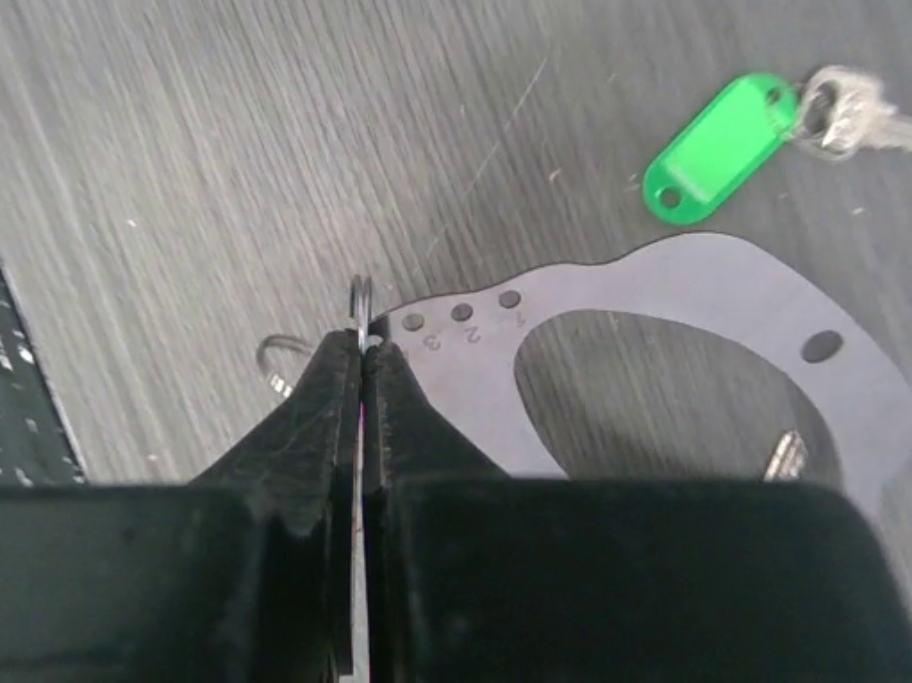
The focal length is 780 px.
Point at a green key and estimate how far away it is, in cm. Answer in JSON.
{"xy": [736, 131], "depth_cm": 21.6}
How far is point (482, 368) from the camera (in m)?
0.234
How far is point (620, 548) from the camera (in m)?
0.033
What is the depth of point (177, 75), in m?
0.236
